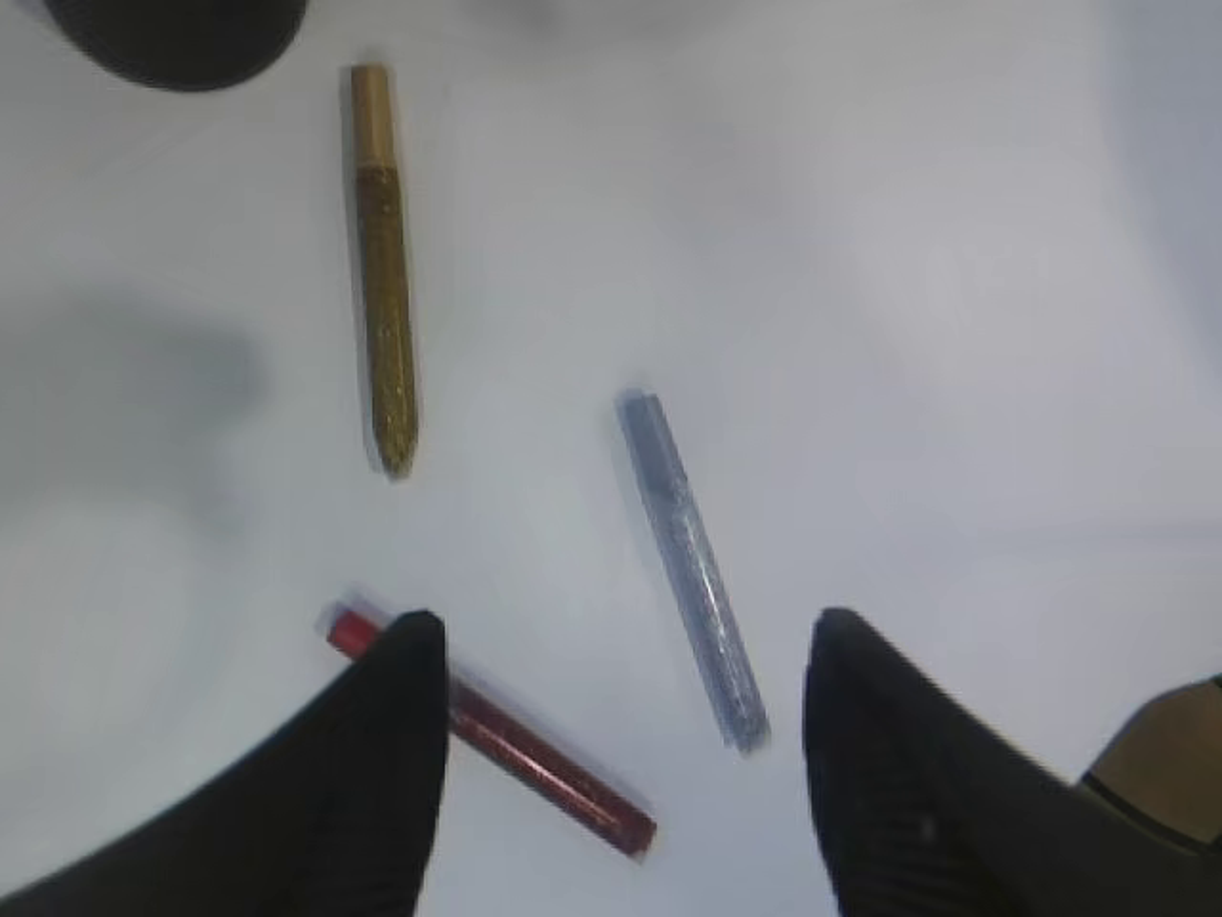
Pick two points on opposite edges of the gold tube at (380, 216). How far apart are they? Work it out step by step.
Physical size ≈ 13.1 cm
Edge pixels: (370, 65), (399, 476)
Apparent size = √((399 - 370)² + (476 - 65)²) = 412 px
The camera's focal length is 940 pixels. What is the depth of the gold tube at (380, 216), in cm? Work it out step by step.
Depth = focal length × physical size / apparent size = 940 × 13.1 / 412 = 29.9 cm
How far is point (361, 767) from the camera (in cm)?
8.5
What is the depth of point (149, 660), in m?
0.289
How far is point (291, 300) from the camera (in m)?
0.303
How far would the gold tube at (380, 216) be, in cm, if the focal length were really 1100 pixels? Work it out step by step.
Depth = focal length × physical size / apparent size = 1100 × 13.1 / 412 = 35.0 cm
